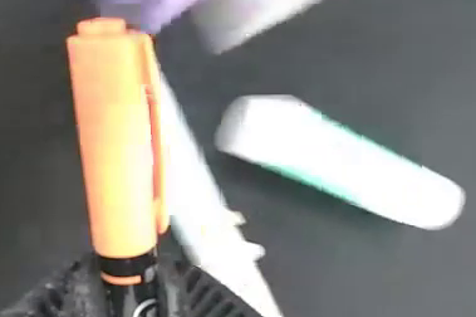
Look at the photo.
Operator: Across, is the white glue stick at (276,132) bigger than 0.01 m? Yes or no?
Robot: yes
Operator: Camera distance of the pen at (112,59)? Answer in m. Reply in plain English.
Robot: Estimated at 0.106 m.
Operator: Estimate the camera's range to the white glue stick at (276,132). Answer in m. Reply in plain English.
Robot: Roughly 0.193 m.
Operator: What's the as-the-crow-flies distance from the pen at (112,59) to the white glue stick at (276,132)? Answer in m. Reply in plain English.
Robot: They're about 0.099 m apart.
